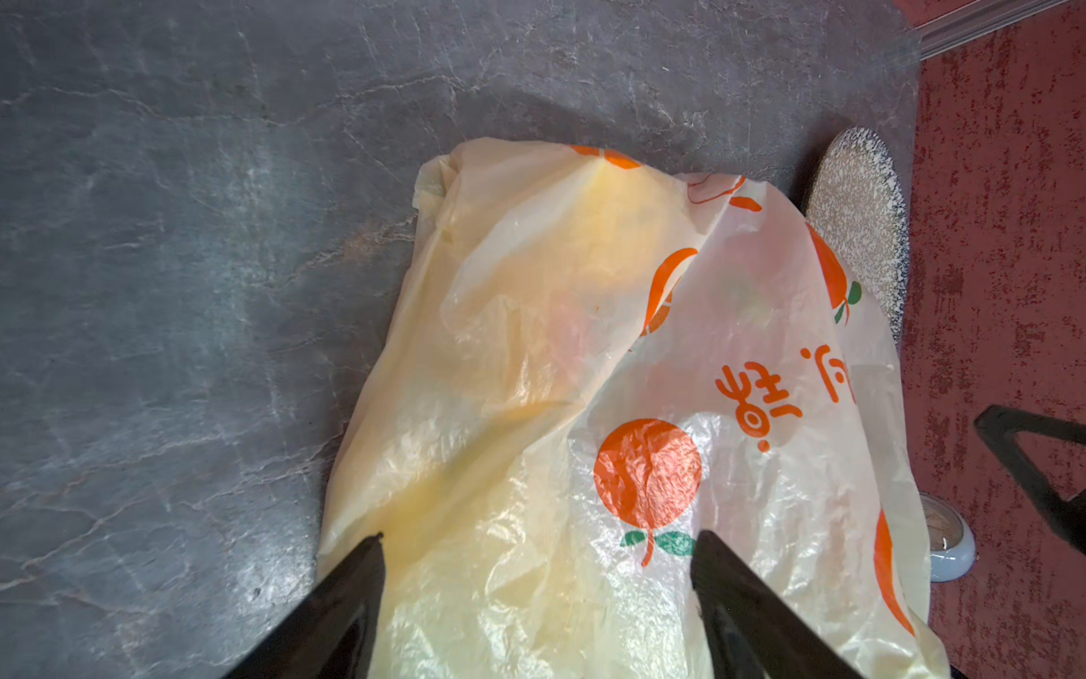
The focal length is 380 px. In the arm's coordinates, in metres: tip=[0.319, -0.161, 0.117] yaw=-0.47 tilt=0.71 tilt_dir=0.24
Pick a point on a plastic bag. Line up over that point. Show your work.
Plastic bag: pixel (594, 408)
Spot straight below the gripper: (485, 503)
Error right in the picture ≈ 0.046 m
Error up in the picture ≈ 0.022 m
Picture right, in the arm's axes = (cos(yaw), sin(yaw)) = (cos(-0.47), sin(-0.47)) = (0.892, -0.453)
Picture up, in the arm's axes = (-sin(yaw), cos(yaw)) = (0.453, 0.892)
Move = error right × picture right + error up × picture up = 0.046 × (0.892, -0.453) + 0.022 × (0.453, 0.892) = (0.051, -0.001) m
New position = tip + move = (0.319, -0.161) + (0.051, -0.001) = (0.370, -0.162) m
Length of the move = √(0.051² + (-0.001)²) = 0.051 m
Lined up already (within 0.02 m)? 0.051 ≥ 0.02, so no
